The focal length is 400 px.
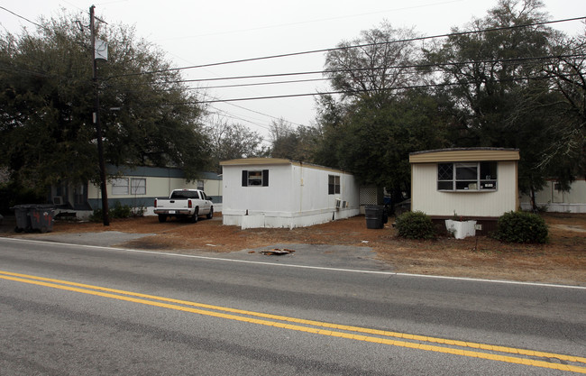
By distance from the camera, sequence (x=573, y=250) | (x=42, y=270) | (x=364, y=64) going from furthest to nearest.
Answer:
1. (x=364, y=64)
2. (x=573, y=250)
3. (x=42, y=270)

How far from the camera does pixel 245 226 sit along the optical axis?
17562 millimetres

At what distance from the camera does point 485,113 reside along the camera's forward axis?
25.5m

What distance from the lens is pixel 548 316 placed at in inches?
214

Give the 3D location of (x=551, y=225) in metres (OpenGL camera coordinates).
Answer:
(12.68, -1.86, -19.42)

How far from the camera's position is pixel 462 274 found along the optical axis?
28.0 ft

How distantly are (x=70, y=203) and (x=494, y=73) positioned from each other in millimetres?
27369

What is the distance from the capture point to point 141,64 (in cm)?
2339

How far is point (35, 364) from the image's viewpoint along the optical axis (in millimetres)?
3840

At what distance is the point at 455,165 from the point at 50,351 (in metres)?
13.7

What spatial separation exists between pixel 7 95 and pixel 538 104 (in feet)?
80.8

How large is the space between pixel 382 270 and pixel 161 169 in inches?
846

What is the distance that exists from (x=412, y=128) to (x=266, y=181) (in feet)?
34.4

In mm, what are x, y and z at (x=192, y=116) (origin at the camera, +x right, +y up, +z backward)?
(-6856, 4858, -26984)

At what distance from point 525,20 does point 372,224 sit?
17159 millimetres

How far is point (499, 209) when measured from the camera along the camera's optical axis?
14.1m

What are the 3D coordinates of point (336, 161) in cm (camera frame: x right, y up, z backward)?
(317, 189, -2866)

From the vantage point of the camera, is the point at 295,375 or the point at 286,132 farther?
the point at 286,132

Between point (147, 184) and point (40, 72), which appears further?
point (147, 184)

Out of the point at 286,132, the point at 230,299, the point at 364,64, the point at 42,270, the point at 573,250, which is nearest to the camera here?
the point at 230,299

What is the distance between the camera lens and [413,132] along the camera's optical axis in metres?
23.2

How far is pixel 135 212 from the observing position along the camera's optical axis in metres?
24.9

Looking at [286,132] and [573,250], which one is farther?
[286,132]
